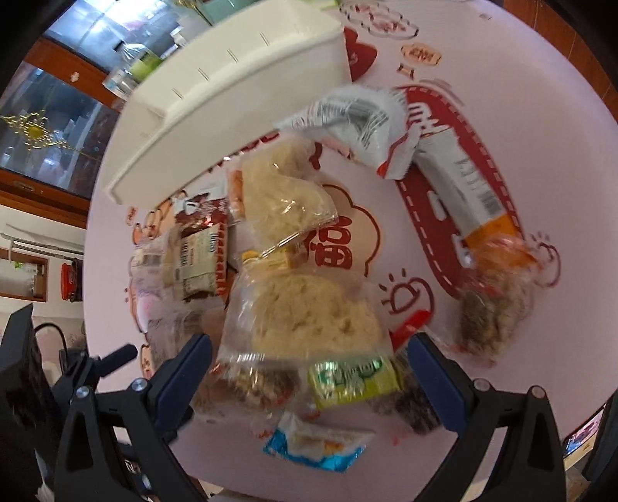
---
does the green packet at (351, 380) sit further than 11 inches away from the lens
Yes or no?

No.

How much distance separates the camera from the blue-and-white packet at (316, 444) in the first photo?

Somewhere near 5.2 inches.

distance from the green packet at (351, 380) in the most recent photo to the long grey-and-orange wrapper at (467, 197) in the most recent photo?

Looks like 5.9 inches.

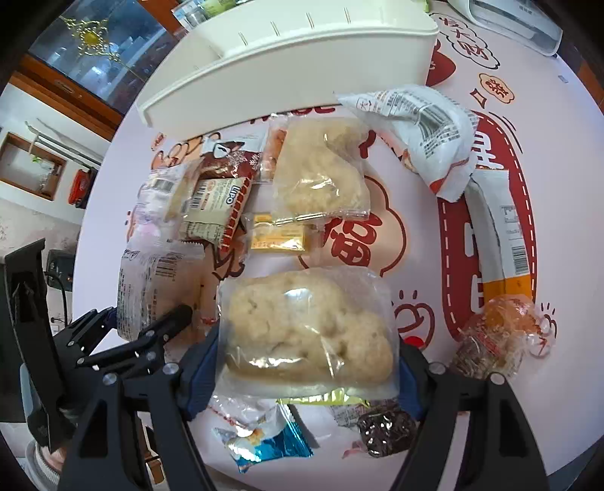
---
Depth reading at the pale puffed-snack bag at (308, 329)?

That's 3.7 inches.

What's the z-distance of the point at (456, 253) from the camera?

Close to 5.5 inches.

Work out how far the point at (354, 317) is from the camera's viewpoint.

Maybe 3.8 inches.

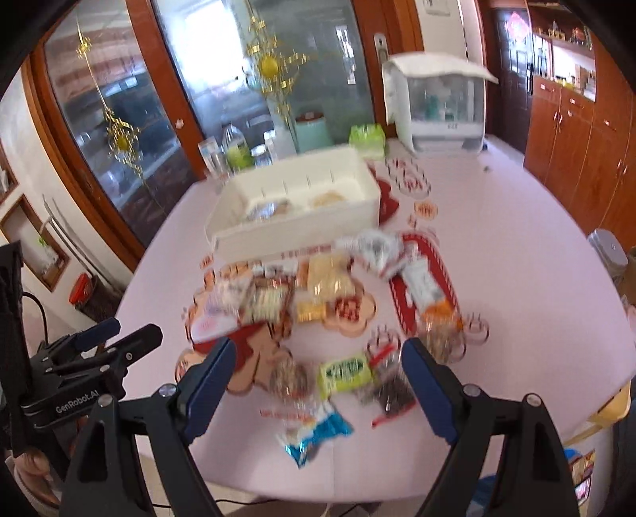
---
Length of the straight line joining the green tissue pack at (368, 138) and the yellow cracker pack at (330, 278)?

roughly 18.4 inches

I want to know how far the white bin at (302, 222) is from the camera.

Depth: 15.0 inches.

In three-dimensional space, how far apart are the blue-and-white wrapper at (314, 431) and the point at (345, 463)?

Roughly 2.2 inches in a straight line.

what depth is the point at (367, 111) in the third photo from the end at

Close to 4.8 inches.

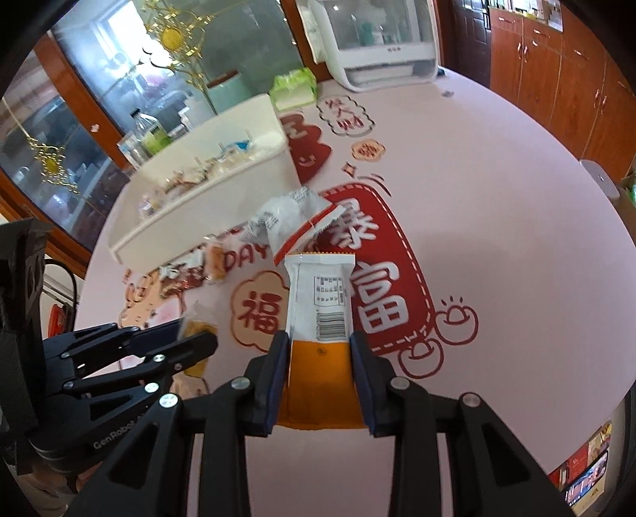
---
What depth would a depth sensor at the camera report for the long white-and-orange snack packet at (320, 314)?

The depth is 5.2 inches.

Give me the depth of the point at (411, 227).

Maybe 9.6 inches.

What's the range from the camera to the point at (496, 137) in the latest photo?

I'd say 11.0 inches.

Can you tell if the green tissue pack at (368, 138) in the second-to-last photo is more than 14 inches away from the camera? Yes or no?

Yes.

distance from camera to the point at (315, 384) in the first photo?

Somewhere near 6.1 inches.

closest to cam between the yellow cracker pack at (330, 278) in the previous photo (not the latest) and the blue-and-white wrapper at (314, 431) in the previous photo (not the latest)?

The blue-and-white wrapper is closest.

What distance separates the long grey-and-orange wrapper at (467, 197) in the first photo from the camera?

Its depth is about 5.2 inches.

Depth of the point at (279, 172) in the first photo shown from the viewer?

6.5 inches.

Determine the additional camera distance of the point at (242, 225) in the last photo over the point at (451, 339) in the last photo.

Something like 5.0 inches.

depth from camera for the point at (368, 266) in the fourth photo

Depth: 9.3 inches.

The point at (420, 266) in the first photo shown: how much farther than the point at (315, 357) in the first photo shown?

Around 1.0 inches deeper.

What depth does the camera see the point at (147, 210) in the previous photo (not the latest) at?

Roughly 50.2 inches from the viewpoint.

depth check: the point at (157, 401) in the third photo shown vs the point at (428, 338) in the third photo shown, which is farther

The point at (428, 338) in the third photo shown, by depth.

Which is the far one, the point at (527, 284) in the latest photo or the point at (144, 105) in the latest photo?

Looks like the point at (144, 105) in the latest photo.

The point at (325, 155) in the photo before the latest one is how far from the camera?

20.6 inches from the camera.

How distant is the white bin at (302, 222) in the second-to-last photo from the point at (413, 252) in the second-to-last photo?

They're about 7.4 inches apart.

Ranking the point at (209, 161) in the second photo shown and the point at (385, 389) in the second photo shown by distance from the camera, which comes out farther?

That's the point at (209, 161) in the second photo shown.

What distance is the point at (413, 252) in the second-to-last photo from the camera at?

Maybe 15.2 inches.

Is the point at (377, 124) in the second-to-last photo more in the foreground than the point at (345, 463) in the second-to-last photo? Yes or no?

No.

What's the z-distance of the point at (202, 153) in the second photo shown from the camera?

It's 8.2 inches away.

